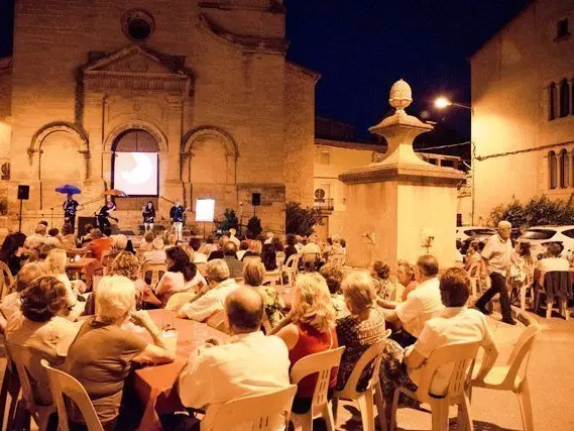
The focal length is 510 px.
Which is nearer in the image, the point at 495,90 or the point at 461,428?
the point at 461,428

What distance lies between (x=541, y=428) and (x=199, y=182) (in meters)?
19.7

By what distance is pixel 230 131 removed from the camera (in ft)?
75.4

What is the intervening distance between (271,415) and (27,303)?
5.82 ft

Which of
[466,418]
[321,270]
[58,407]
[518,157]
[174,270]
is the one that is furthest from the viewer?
[518,157]

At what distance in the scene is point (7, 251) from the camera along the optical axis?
27.1ft

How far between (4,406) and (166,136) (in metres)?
19.6

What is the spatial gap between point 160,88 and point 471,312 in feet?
68.9

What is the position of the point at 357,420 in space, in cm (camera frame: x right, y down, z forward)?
(57, 166, 412)

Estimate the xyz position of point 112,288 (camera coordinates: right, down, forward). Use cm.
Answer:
(-102, 42, 297)

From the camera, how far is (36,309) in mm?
3186

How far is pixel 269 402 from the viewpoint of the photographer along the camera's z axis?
2416 millimetres

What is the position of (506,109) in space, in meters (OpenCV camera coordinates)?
(9.48, -4.56, 21.88)

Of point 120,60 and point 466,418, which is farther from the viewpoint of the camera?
point 120,60

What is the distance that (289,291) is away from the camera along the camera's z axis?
19.8ft

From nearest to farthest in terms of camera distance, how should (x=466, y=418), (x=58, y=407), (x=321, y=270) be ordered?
(x=58, y=407) → (x=466, y=418) → (x=321, y=270)

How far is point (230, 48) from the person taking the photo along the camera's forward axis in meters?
23.2

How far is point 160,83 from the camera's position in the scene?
73.1 feet

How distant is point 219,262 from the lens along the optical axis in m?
4.89

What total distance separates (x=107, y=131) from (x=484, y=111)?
16826 millimetres

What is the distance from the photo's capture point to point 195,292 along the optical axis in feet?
18.6

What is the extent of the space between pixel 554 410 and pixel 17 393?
13.9 ft

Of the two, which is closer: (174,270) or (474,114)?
(174,270)
